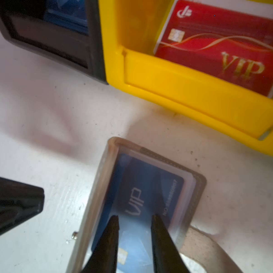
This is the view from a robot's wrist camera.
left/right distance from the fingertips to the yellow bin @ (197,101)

Right 1.5 inches

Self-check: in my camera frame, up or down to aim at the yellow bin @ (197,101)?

Up

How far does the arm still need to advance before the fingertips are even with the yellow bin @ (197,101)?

Roughly 1.1 inches

